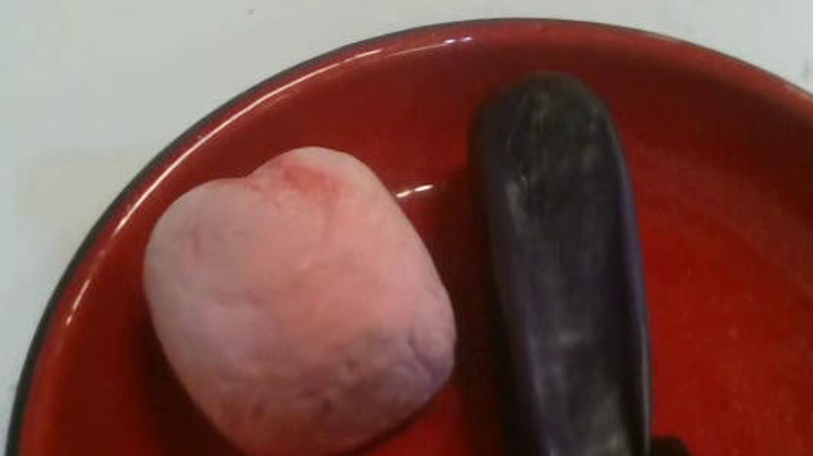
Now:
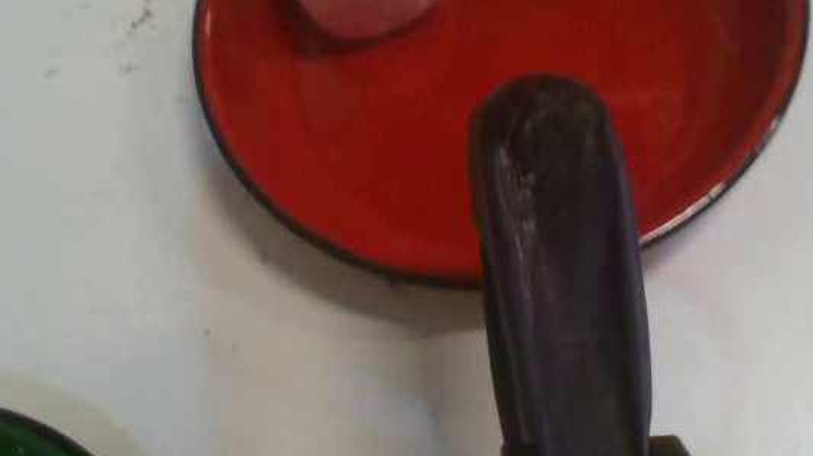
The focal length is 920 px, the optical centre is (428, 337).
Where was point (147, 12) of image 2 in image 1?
out of view
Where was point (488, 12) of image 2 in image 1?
hidden
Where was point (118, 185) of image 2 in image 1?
out of view
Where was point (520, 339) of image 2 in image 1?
moved
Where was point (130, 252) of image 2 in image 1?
out of view
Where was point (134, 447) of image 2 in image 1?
out of view
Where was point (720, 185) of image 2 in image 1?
out of view
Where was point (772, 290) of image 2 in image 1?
out of view
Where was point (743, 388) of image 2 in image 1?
out of view
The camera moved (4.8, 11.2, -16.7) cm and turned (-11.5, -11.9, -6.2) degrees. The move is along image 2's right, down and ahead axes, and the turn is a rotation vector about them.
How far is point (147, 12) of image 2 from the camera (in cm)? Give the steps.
Same point in image 1: out of view, so can't triangulate
Depth by eye ≈ 42.6 cm
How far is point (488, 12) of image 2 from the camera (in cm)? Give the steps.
Same point in image 1: hidden, so can't triangulate
Depth by eye ≈ 40.3 cm
